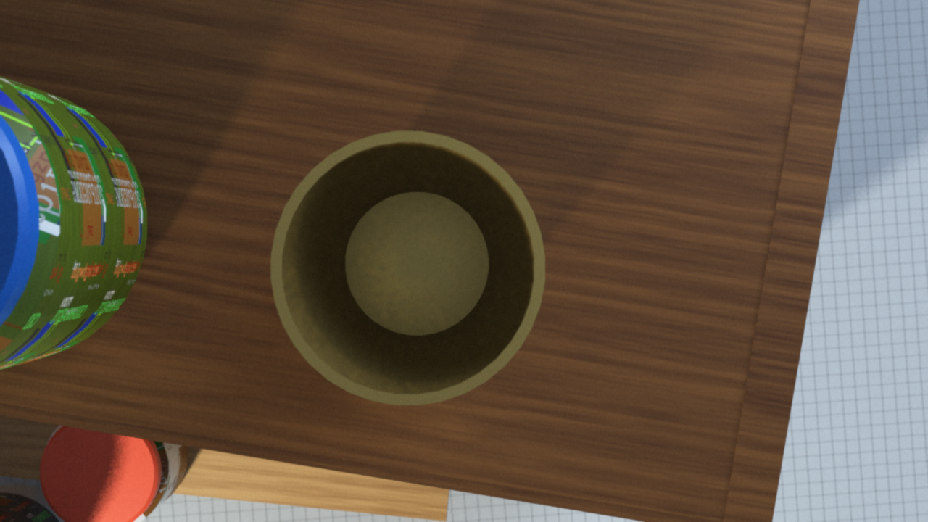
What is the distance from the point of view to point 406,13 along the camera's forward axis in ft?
1.933

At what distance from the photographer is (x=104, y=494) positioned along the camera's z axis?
3.448 ft

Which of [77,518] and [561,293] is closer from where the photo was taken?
[561,293]

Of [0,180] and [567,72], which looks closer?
[0,180]

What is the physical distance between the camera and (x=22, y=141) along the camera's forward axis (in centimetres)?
45.4

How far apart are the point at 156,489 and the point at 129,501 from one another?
0.64 inches

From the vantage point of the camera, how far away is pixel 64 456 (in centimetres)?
105.1

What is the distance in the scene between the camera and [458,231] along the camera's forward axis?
1.922ft

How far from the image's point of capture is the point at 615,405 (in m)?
0.591

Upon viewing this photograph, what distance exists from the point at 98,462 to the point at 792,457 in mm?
424

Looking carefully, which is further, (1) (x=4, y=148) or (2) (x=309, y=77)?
(2) (x=309, y=77)

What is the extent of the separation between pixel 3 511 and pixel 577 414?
561 mm

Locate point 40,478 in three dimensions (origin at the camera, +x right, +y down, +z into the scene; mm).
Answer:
(-240, 124, 1052)

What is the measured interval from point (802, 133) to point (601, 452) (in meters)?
0.120

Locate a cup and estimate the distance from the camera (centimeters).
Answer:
[407, 267], 58.6 centimeters

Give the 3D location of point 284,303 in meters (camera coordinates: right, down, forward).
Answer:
(-0.048, 0.011, 0.495)

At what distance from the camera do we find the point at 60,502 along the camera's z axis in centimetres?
105.1

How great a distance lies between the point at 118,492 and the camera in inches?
41.38
